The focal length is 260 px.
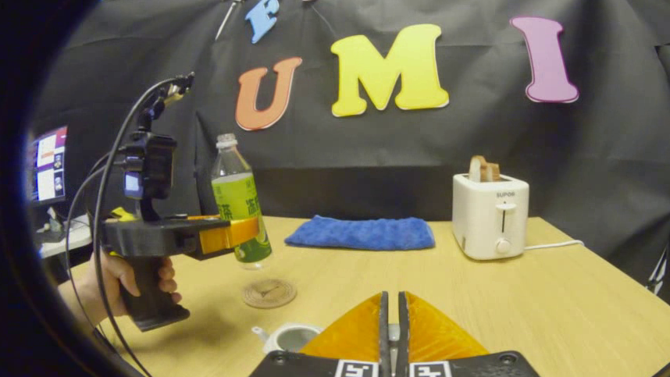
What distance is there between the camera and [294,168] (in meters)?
0.809

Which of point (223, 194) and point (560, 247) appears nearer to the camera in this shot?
point (223, 194)

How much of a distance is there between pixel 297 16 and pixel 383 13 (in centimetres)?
39.6

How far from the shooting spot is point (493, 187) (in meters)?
0.357

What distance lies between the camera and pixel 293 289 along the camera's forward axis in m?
0.372

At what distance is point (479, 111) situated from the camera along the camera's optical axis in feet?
1.709

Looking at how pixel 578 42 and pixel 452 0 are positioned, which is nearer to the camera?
pixel 578 42

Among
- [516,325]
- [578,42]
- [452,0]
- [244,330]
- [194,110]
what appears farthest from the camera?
[194,110]

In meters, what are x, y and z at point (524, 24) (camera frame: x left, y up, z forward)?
(-0.456, 0.509, 0.369)

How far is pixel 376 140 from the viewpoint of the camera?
683 mm

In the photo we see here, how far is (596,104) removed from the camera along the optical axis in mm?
321

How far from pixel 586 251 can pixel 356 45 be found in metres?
0.900

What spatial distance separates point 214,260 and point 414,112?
2.166ft

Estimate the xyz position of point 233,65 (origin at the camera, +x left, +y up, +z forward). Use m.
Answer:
(0.510, 0.618, 0.955)

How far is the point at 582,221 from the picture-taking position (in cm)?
40.4

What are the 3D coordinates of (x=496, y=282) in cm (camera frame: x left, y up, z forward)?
(-24.1, -17.3, 30.3)

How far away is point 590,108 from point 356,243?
0.717m

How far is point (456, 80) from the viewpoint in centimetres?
54.5

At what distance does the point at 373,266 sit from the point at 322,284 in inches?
4.29

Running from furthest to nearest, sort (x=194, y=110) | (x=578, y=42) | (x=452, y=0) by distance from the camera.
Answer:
(x=194, y=110) → (x=452, y=0) → (x=578, y=42)

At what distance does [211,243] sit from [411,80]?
2.138 ft

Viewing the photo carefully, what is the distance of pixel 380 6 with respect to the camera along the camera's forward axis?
62.8 cm

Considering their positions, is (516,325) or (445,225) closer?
(516,325)
